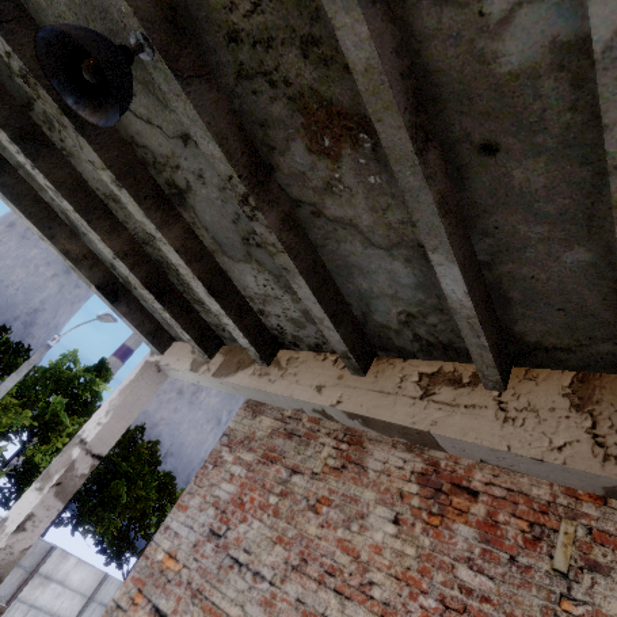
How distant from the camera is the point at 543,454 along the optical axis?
300 cm

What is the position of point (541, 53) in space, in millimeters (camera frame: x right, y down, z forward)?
(1081, -1182, 1842)

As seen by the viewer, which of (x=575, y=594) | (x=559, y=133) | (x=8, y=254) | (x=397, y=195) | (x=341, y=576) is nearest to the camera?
(x=559, y=133)

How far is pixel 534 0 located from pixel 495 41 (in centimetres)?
22

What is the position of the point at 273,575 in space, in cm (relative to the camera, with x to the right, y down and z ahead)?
(-30, 235, 420)

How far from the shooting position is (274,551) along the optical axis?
435 cm

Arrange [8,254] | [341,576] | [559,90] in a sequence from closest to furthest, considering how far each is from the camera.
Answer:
[559,90], [341,576], [8,254]

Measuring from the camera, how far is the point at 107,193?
14.2 ft

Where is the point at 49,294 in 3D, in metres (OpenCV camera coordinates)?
(-45.06, -2.89, 77.84)

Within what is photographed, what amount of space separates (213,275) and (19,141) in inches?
82.5

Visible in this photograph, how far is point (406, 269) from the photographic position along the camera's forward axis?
3300 mm

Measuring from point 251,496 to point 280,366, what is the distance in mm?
1372

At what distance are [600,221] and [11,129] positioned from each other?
4.68 metres

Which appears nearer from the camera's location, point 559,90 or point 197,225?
point 559,90

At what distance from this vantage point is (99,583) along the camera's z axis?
1987cm

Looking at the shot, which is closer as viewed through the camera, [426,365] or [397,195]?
[397,195]

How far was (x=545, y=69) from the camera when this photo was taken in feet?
6.19

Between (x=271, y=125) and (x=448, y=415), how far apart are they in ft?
8.49

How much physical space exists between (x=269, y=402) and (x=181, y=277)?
67.5 inches

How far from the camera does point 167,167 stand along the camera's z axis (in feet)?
11.9

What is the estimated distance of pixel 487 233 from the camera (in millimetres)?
2731

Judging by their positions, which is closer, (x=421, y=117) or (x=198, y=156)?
(x=421, y=117)

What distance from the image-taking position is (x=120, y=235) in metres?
4.63
